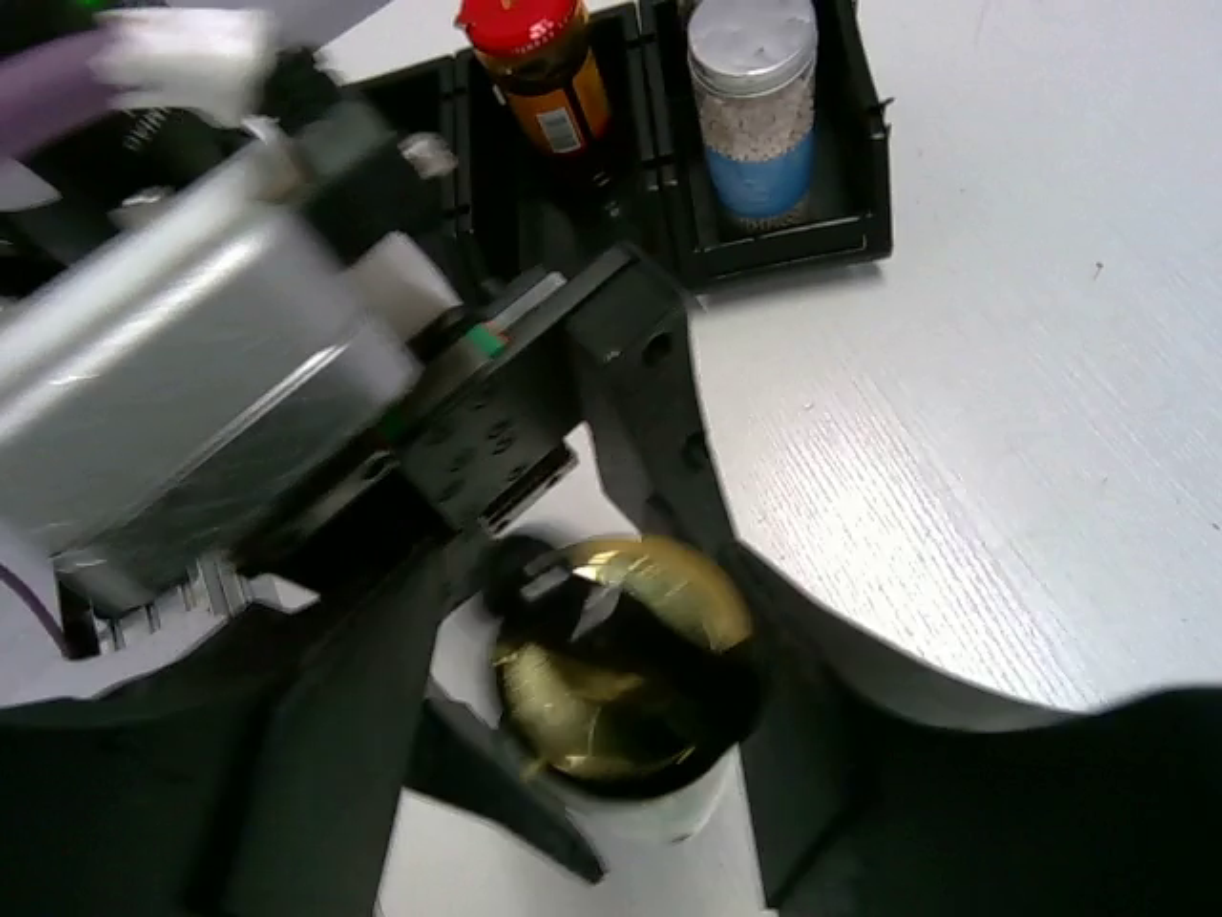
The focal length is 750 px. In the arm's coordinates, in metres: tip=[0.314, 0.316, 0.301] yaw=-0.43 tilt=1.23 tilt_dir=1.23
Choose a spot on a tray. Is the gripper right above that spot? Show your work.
Tray: at (846, 230)
Spot straight below the gripper: (717, 665)
Gap right in the picture ≈ 0.085 m
Gap up in the picture ≈ 0.232 m
Picture right, in the arm's axes = (cos(yaw), sin(yaw)) = (cos(-0.43), sin(-0.43)) = (0.909, -0.417)
Picture up, in the arm's axes = (-sin(yaw), cos(yaw)) = (0.417, 0.909)
Move = gap right × picture right + gap up × picture up = 0.085 × (0.909, -0.417) + 0.232 × (0.417, 0.909) = (0.174, 0.175) m
Goal = tip + move = (0.314, 0.316) + (0.174, 0.175) = (0.488, 0.491) m
Distance to move = √(0.174² + 0.175²) = 0.247 m
Lined up (within 0.02 m)? 0.247 ≥ 0.02, so no
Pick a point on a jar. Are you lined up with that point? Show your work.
Jar: at (753, 48)
Spot straight below the gripper: (717, 665)
Gap right in the picture ≈ 0.040 m
Gap up in the picture ≈ 0.255 m
Picture right, in the arm's axes = (cos(yaw), sin(yaw)) = (cos(-0.43), sin(-0.43)) = (0.909, -0.417)
Picture up, in the arm's axes = (-sin(yaw), cos(yaw)) = (0.417, 0.909)
Move = gap right × picture right + gap up × picture up = 0.040 × (0.909, -0.417) + 0.255 × (0.417, 0.909) = (0.143, 0.215) m
Goal = tip + move = (0.314, 0.316) + (0.143, 0.215) = (0.457, 0.531) m
Distance to move = √(0.143² + 0.215²) = 0.258 m
Lined up (within 0.02 m)? 0.258 ≥ 0.02, so no
